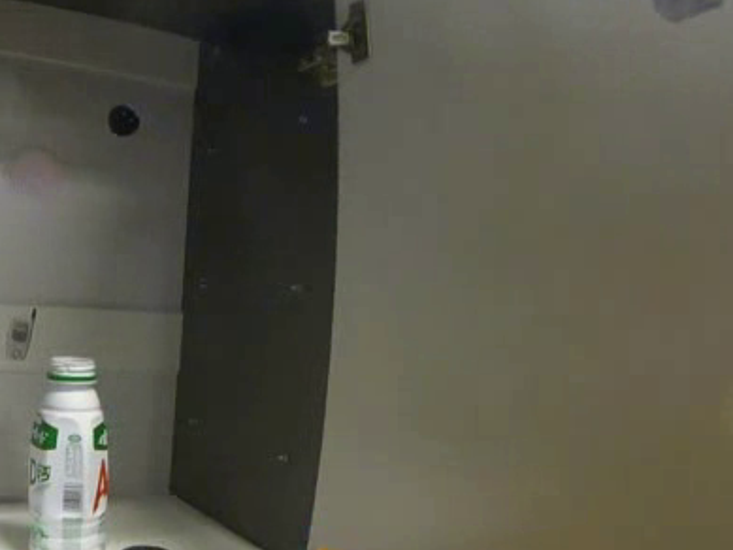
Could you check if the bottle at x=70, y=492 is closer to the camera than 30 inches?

Yes

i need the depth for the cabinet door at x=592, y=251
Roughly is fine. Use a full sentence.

Relative to the camera, the cabinet door at x=592, y=251 sits at a depth of 12 inches.

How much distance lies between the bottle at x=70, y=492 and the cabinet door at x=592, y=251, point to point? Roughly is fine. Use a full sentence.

The distance of the bottle at x=70, y=492 from the cabinet door at x=592, y=251 is about 16 inches.

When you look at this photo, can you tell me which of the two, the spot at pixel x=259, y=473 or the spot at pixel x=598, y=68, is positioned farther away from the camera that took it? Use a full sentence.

Comparing the spot at pixel x=259, y=473 with the spot at pixel x=598, y=68, the object at greater depth is the spot at pixel x=259, y=473.

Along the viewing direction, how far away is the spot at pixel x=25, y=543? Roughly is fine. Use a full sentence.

From the look of it, the spot at pixel x=25, y=543 is 16 inches from the camera.

